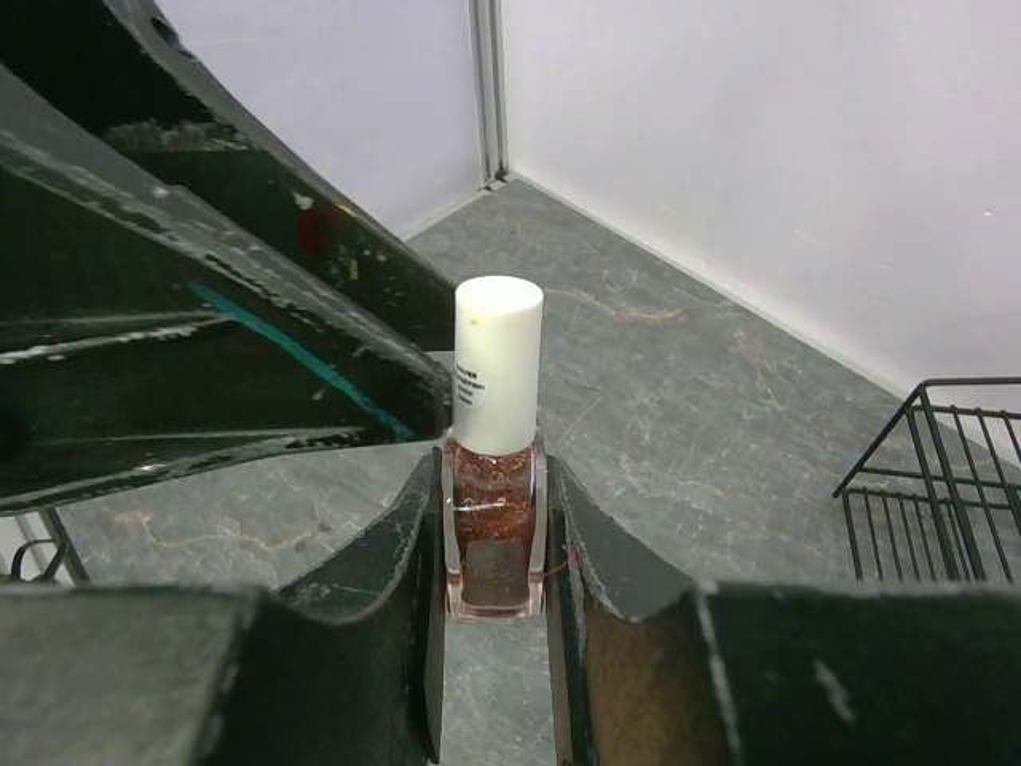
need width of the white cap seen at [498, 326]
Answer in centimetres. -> Around 1.5 cm across.
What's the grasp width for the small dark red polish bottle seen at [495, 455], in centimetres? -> Around 1.9 cm, I'd say.
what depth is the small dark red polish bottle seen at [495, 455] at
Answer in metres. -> 0.117 m.
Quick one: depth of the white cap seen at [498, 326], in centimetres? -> The white cap seen at [498, 326] sits about 10.5 cm away.
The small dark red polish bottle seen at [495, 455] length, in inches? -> 2.6 in.
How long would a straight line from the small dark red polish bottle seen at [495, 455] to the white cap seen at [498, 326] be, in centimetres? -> It's about 2.6 cm.
